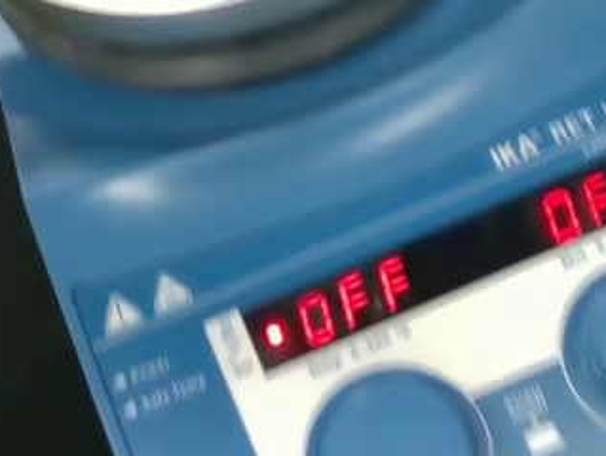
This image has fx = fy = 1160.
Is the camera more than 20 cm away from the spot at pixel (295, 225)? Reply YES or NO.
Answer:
YES
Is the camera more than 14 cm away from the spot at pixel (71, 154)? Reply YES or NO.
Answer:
YES
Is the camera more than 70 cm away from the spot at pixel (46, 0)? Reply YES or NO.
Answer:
NO
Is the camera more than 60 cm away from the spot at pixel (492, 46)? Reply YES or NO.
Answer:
NO
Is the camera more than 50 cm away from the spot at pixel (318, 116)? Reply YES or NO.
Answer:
NO
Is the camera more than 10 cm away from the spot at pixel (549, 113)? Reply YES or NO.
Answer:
YES
